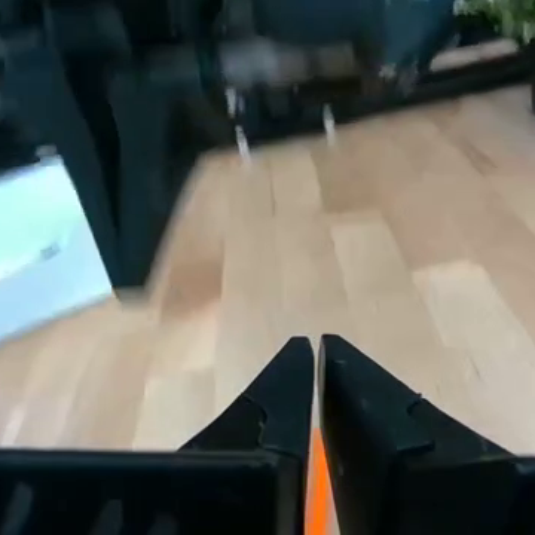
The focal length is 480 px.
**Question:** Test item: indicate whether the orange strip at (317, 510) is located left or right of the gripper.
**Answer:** Right for the orange strip at (317, 510).

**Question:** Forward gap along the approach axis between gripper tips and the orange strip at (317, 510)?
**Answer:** About 7.6 cm along the axis.

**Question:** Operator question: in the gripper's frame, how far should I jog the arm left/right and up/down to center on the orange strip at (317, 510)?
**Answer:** It's 1.2 cm right and 12.6 cm down in the gripper's frame.

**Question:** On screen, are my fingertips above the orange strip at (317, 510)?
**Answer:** Yes.

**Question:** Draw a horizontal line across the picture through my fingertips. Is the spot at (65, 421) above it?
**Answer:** No.

